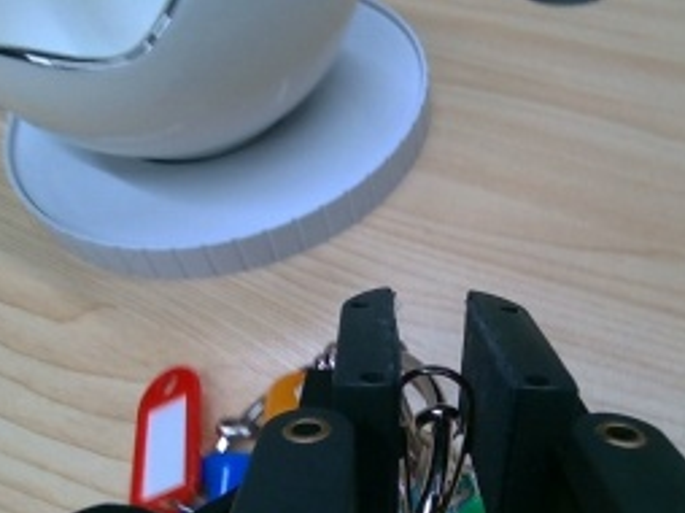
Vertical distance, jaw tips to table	0.05 metres
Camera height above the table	0.15 metres
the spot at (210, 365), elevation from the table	0.00 metres
